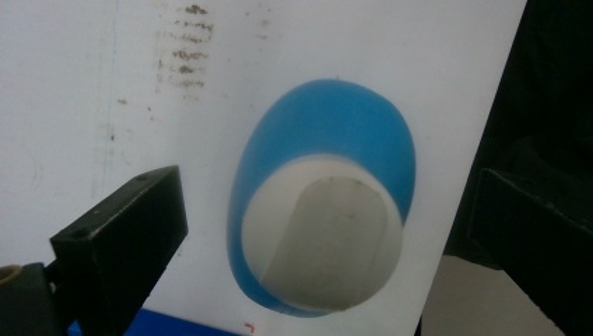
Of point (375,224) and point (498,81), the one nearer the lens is point (375,224).
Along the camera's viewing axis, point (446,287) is 0.846 metres out.
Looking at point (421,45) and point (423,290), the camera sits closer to point (421,45).
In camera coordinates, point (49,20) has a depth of 0.240 metres.
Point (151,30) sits 0.237 metres from the camera.
